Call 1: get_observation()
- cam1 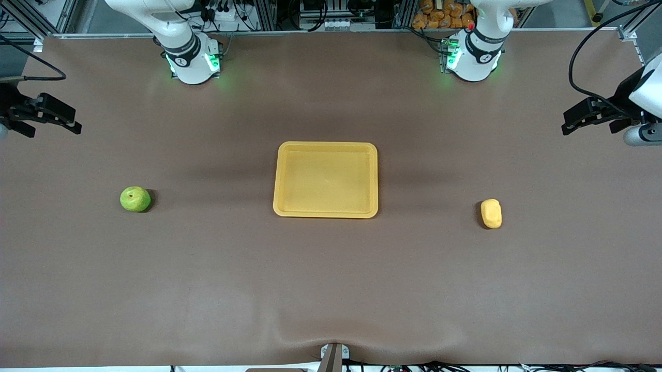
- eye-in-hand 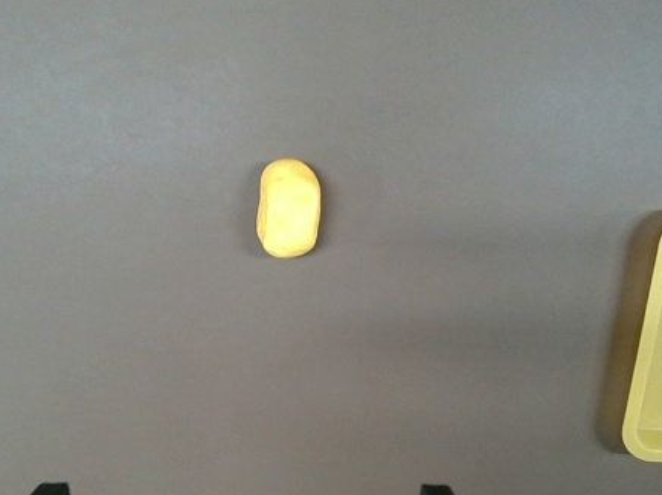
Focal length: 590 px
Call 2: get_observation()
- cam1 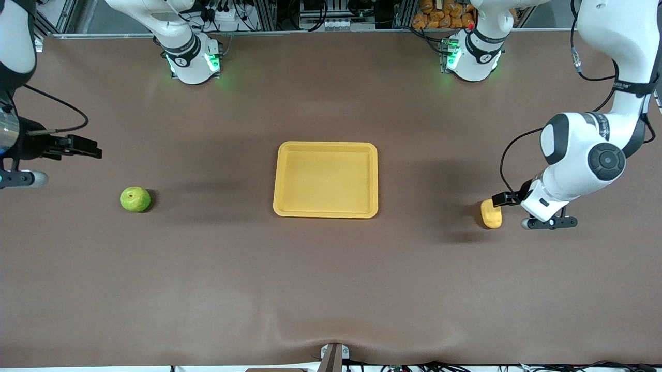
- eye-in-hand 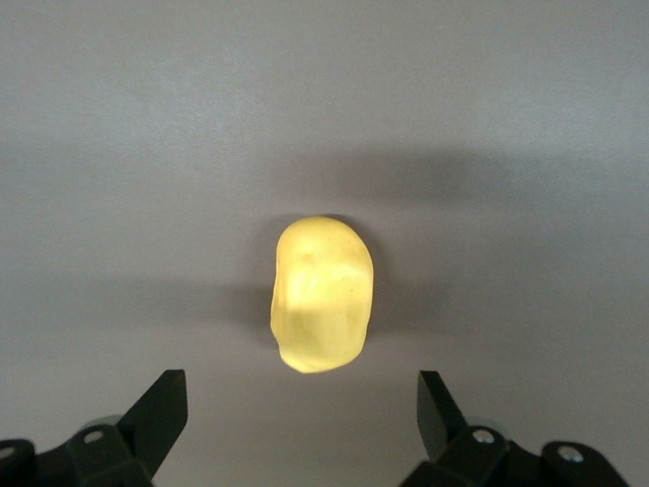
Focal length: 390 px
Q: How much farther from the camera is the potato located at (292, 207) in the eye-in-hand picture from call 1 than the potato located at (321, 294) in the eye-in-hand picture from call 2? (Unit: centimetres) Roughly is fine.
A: 33 centimeters
